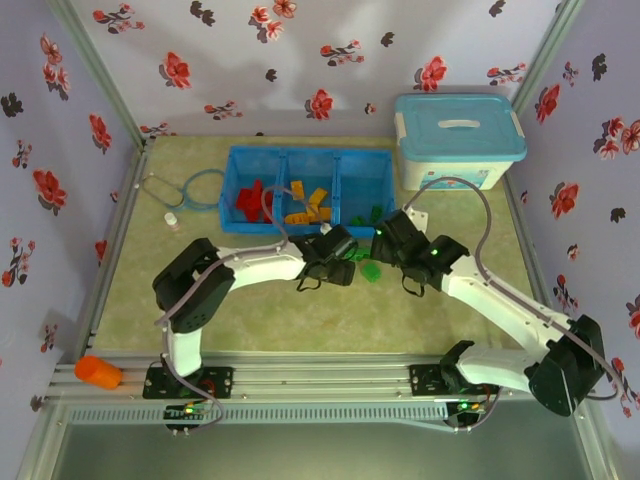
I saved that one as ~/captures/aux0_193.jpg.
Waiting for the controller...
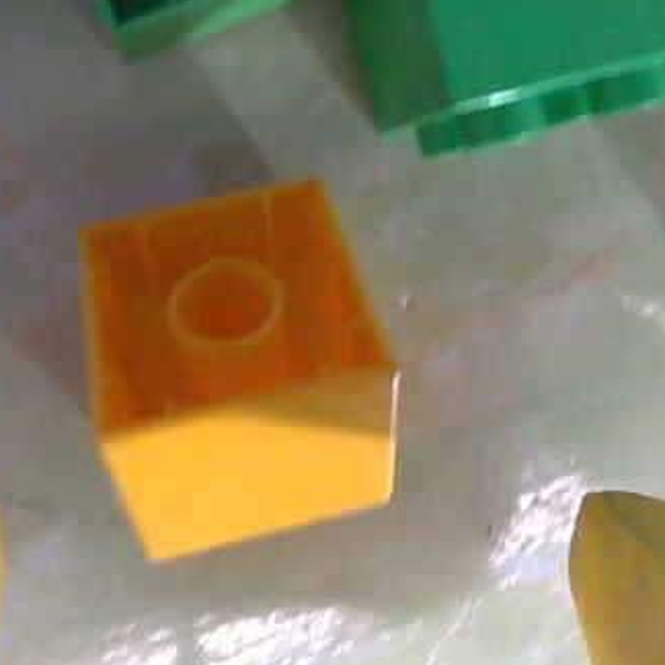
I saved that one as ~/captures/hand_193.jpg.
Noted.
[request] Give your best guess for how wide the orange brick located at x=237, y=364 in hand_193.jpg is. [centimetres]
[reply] 3.1 cm
